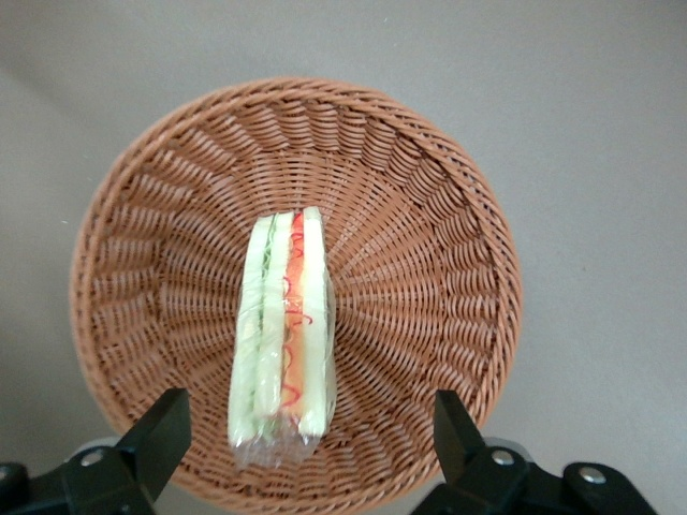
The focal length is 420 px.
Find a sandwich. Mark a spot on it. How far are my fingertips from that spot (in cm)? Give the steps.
Where the fingertips would meet: at (315, 396), depth ≈ 16.3 cm
Sandwich: at (281, 333), depth ≈ 22.3 cm
Forward = object depth − fingertip depth = 22.3 − 16.3 = 6.0 cm
Right of the fingertips ≈ -2.2 cm
Down from the fingertips ≈ -1.5 cm
Distance = √(forward² + right² + down²) = √(6.0² + (-2.2)² + (-1.5)²) = 6.6 cm
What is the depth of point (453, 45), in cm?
30.6
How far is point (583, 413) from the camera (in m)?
0.338
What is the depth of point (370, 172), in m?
0.305
